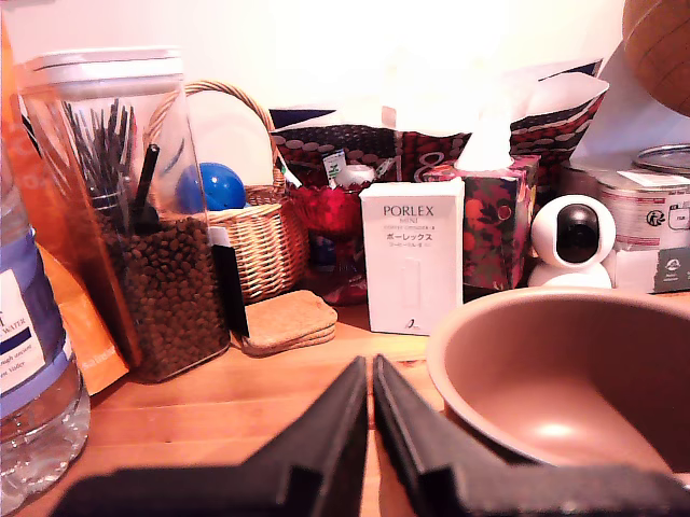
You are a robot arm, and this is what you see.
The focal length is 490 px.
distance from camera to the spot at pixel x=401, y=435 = 8.9cm
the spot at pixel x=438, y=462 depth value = 7.9cm
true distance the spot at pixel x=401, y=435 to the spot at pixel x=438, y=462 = 1.1cm
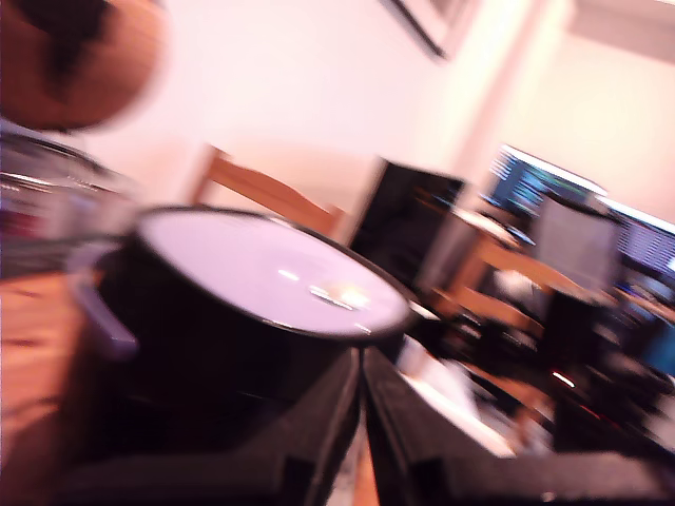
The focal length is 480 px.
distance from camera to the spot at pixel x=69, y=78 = 67.3cm
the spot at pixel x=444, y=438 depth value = 8.4cm
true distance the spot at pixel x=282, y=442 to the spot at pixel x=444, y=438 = 2.8cm
